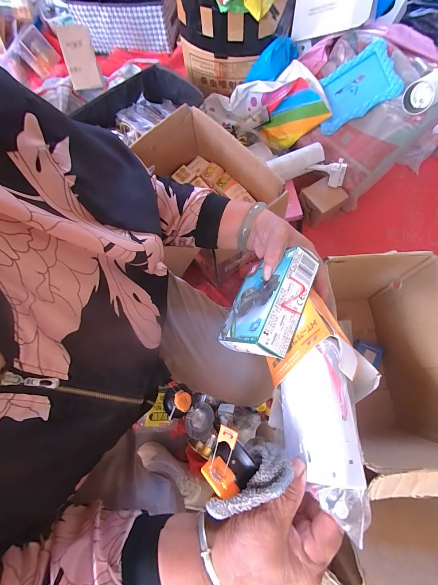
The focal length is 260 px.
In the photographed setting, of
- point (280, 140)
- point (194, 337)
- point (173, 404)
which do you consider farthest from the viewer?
point (280, 140)

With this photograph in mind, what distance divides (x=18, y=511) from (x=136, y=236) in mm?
254

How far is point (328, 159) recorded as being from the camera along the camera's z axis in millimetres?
836

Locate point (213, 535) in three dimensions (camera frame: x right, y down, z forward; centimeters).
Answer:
(-0.5, 21.4, 22.8)

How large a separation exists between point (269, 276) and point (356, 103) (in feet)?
2.71

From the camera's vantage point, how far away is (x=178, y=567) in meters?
0.22

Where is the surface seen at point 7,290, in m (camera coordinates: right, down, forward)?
(-0.137, -0.001, 0.168)

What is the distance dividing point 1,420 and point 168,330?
238 mm

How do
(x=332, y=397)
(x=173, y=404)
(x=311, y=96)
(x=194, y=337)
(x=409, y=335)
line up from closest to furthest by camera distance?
(x=332, y=397), (x=194, y=337), (x=409, y=335), (x=173, y=404), (x=311, y=96)

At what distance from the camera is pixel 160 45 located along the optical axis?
3.871 ft

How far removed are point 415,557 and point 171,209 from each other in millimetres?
676

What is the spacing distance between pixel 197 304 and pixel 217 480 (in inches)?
9.59

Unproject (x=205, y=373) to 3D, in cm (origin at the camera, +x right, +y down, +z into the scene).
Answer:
(-1.9, 11.9, 37.9)

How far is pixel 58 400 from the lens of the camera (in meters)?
0.21

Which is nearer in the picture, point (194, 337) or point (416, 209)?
point (194, 337)

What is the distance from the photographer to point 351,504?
0.19 meters

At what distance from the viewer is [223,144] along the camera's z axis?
64.4 centimetres

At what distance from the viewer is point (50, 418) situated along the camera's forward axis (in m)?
0.20

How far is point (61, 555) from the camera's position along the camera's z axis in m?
0.23

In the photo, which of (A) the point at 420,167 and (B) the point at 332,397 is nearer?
(B) the point at 332,397

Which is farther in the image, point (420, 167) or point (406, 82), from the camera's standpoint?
point (420, 167)

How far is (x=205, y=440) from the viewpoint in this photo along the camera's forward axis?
689 millimetres

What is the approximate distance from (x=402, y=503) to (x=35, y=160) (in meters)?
0.75
